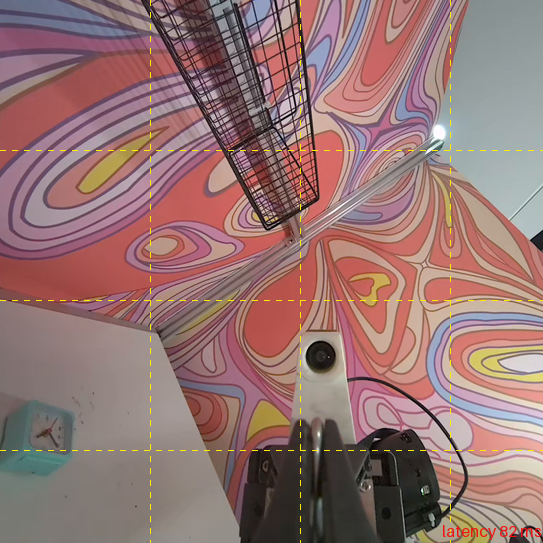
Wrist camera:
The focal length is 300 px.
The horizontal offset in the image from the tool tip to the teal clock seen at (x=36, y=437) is 305 mm left.
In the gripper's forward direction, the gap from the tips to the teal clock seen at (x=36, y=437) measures 166 mm.
